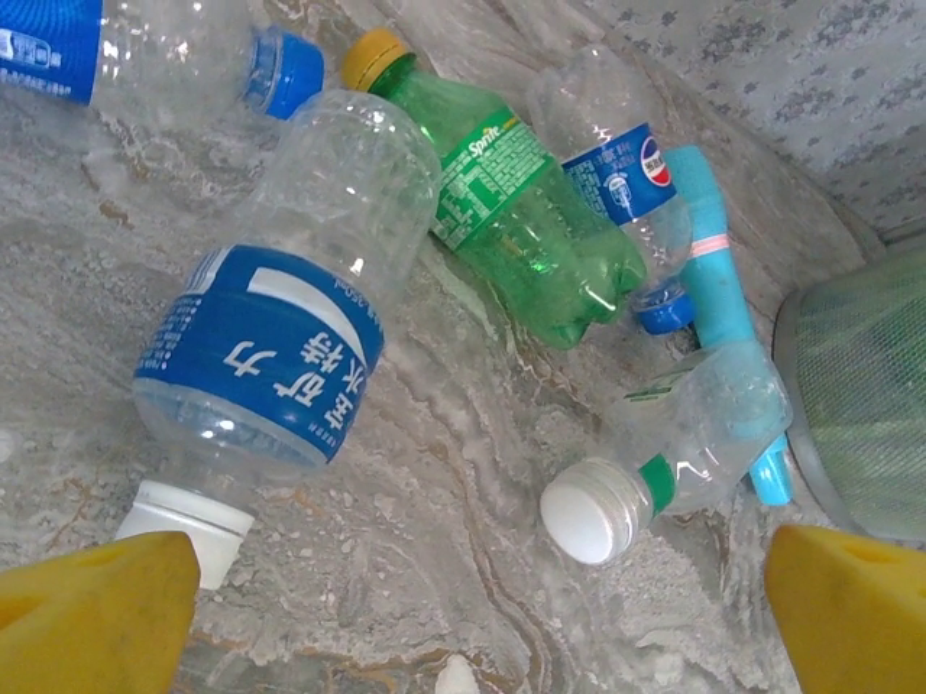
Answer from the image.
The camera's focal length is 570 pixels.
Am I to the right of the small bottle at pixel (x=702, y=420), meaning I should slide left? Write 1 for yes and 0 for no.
0
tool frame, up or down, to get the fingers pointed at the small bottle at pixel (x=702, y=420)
Down
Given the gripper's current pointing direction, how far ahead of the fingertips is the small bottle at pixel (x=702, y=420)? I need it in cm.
16.0 cm
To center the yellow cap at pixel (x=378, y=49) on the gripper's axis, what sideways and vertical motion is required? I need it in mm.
Left 42 mm, then up 83 mm
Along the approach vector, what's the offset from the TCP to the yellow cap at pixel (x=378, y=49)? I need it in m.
0.197 m
